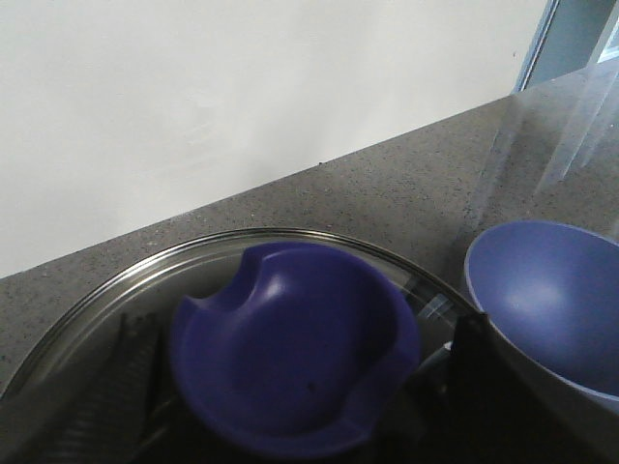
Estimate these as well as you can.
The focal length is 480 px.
- What's the actual width across the blue bowl at (291, 360)?
- Roughly 0.051 m
- How much distance separates the camera from the blue bowl at (291, 360)?
- Roughly 0.119 m
